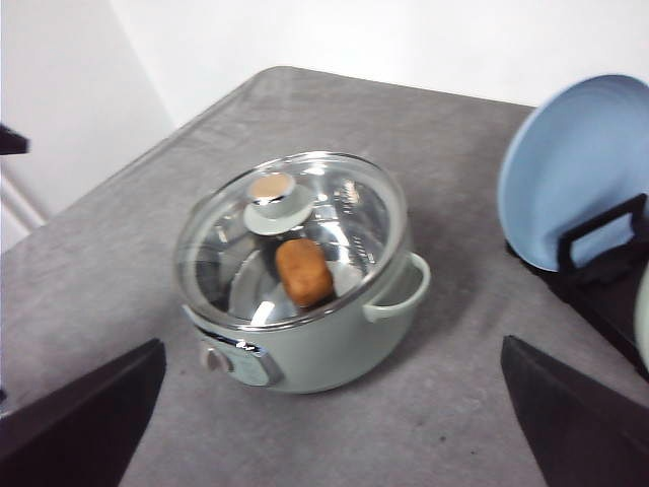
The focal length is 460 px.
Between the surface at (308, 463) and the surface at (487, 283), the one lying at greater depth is the surface at (487, 283).
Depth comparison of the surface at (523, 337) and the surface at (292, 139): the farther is the surface at (292, 139).
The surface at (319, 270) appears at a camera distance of 470 mm.
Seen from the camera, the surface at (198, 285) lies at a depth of 463 mm.
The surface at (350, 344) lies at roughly 410 mm from the camera.
